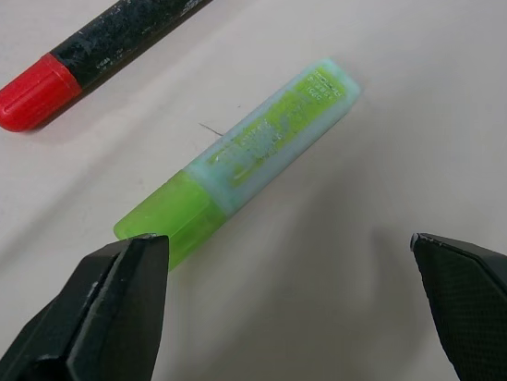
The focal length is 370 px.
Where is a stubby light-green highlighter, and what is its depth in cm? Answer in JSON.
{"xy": [205, 193], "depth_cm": 11.8}
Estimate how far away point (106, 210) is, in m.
0.123
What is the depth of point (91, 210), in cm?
12.3
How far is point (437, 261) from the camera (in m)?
0.090
